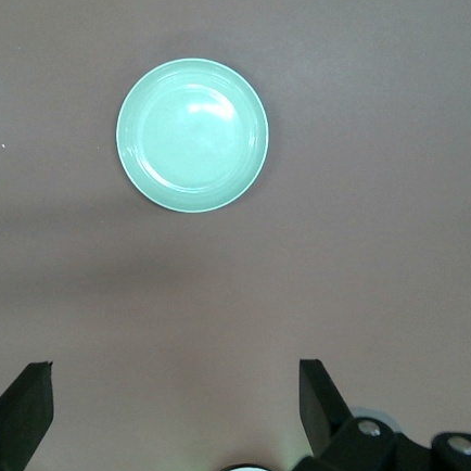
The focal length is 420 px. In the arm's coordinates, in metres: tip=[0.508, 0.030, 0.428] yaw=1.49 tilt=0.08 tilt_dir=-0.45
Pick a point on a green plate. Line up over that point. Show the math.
Green plate: pixel (192, 135)
Going straight down, the gripper lands at: (200, 202)
Offset right in the image ≈ -0.010 m
Offset up in the image ≈ 0.090 m
Image right, in the arm's axes = (cos(yaw), sin(yaw)) = (cos(1.49), sin(1.49)) = (0.081, 0.997)
Image up, in the arm's axes = (-sin(yaw), cos(yaw)) = (-0.997, 0.081)
Move = offset right * image right + offset up * image up = -0.010 * (0.081, 0.997) + 0.090 * (-0.997, 0.081) = (-0.091, -0.003) m
Goal = tip + move = (0.508, 0.030) + (-0.091, -0.003) = (0.417, 0.027) m
Distance to move = sqrt((-0.091)^2 + (-0.003)^2) = 0.091 m
Already lined up (within 0.02 m)? 0.091 >= 0.02, so no
